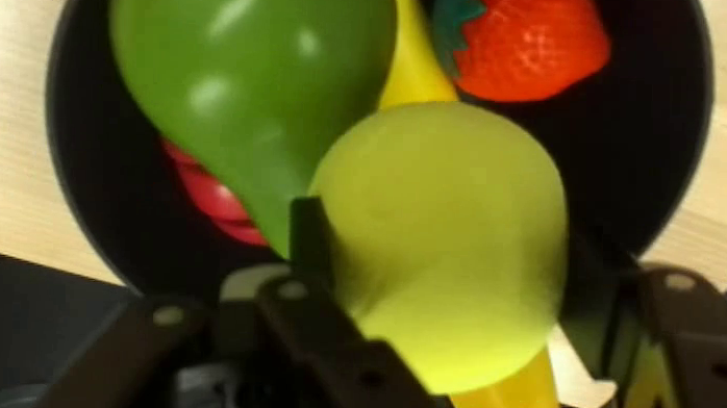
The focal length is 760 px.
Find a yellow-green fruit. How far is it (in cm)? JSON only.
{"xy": [442, 227], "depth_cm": 14.8}
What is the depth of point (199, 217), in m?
0.291
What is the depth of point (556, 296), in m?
0.153
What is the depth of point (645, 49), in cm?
23.5
